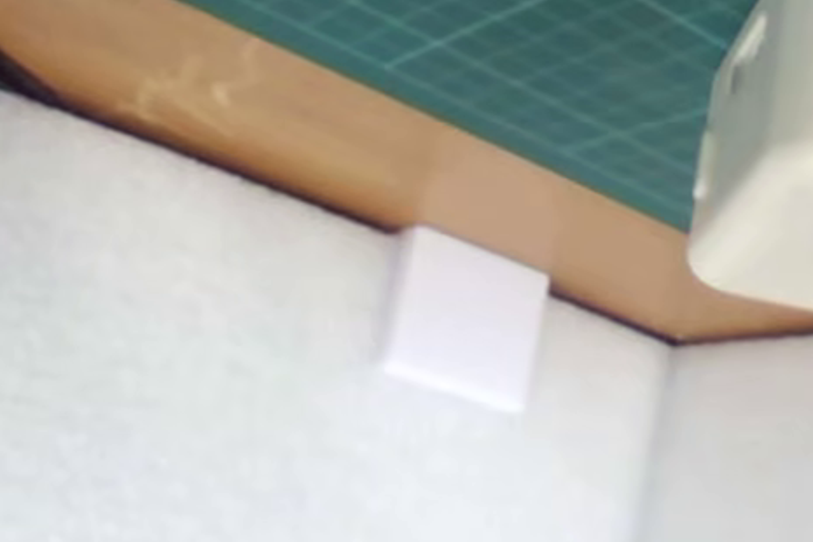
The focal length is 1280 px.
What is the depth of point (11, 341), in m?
0.485
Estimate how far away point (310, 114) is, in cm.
48.4
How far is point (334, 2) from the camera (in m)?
0.385
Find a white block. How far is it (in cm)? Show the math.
Pixel: (464, 294)
Opposite edges: (448, 392), (478, 247)
Size in the image = √((478 − 448)² + (392 − 247)²) = 148 px
Real size ≈ 6.9 cm
Distance = focal length × real size / size in the image = 1280 × 6.9 / 148 = 59.7 cm
